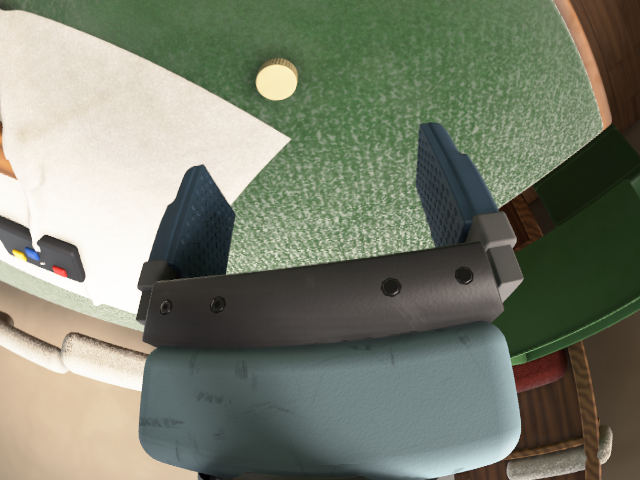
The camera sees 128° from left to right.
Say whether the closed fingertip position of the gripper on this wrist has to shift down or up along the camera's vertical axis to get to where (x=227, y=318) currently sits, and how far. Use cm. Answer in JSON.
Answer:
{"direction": "down", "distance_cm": 5.0}

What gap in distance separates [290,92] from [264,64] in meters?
0.031

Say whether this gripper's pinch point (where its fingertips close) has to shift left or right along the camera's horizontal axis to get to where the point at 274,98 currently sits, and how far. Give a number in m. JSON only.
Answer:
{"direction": "left", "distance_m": 0.033}

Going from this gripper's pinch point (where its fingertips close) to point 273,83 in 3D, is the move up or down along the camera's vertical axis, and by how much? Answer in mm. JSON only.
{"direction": "up", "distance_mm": 88}

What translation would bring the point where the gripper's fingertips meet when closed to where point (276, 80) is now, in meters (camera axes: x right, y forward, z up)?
(-0.031, 0.064, 0.090)

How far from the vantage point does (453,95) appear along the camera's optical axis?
0.216m

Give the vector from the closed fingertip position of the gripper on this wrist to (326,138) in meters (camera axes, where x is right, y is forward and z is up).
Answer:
(0.009, 0.131, 0.065)

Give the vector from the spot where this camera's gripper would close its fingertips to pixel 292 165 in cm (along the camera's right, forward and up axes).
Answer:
(-2.6, 15.8, 4.5)

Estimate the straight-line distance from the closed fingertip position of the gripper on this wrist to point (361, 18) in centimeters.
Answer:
14.0

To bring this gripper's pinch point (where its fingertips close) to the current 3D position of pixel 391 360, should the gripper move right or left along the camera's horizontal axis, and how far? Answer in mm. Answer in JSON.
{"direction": "right", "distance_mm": 17}

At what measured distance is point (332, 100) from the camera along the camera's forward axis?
0.225 meters

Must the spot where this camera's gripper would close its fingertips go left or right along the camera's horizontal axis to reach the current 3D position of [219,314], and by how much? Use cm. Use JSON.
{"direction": "left", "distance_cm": 2.3}

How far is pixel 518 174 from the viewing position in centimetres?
29.3

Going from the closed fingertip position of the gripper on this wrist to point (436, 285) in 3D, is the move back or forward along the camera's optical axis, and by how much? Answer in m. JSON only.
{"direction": "back", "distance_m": 0.067}

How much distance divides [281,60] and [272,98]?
0.104 feet

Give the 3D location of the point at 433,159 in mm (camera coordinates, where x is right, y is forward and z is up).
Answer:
(41, 96, 29)

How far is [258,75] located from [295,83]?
0.029 m

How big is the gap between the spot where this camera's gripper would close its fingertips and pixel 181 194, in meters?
0.060

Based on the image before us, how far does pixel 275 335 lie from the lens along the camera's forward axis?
6.2 centimetres

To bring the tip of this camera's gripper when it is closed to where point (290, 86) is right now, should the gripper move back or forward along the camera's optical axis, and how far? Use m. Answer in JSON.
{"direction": "forward", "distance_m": 0.069}
